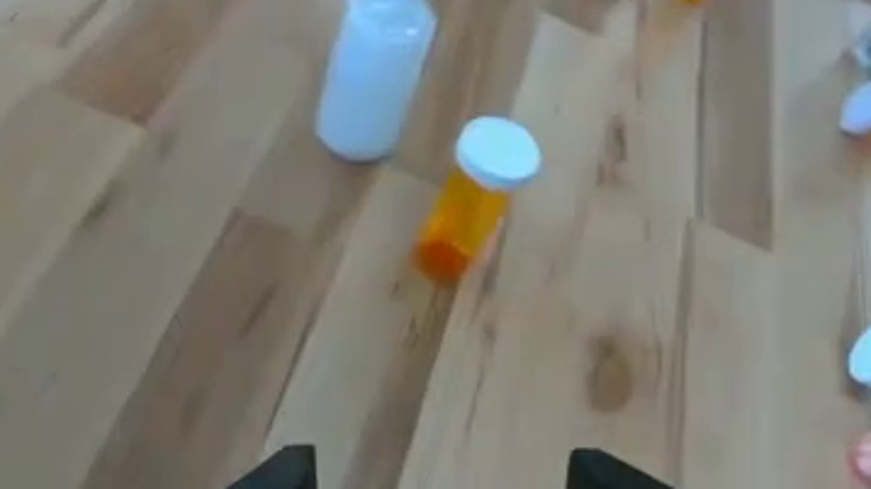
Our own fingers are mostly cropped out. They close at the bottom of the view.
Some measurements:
Quick one: fingertip distance to the white bottle @ 373,71? Measure in mm. Answer: 208 mm
distance left right from fingers to the orange bottle @ 475,195? Measure in mm. Answer: Right 19 mm
For the orange bottle @ 475,195, give the up-or-down offset from the gripper's boresight in the wrist image. Measure in mm. Answer: Up 15 mm
How far is the orange bottle @ 475,195 beyond where the jaws currently end, along the gripper axis? Measure in mm. Answer: 164 mm
